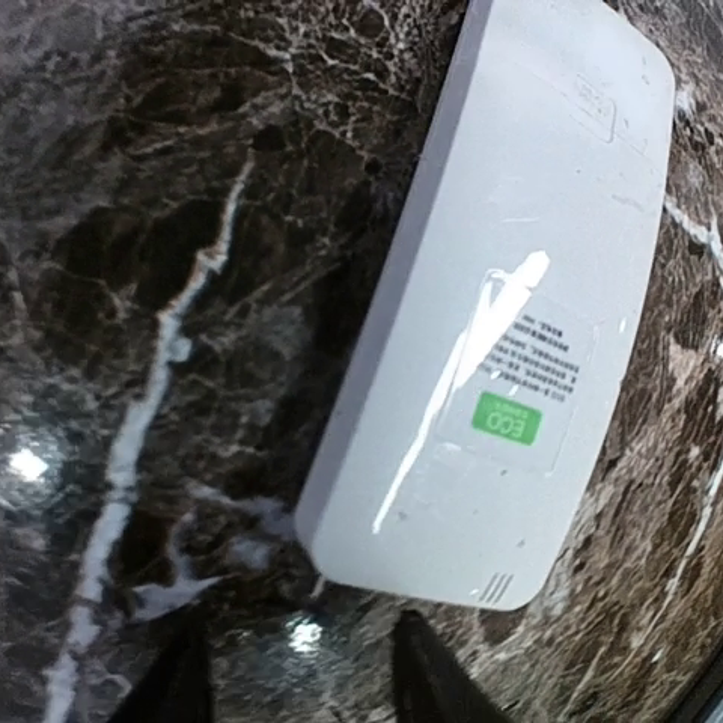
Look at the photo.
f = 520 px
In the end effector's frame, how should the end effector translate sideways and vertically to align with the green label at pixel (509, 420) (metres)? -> right 0.036 m / up 0.043 m
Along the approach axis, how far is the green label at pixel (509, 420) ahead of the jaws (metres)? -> 0.012 m
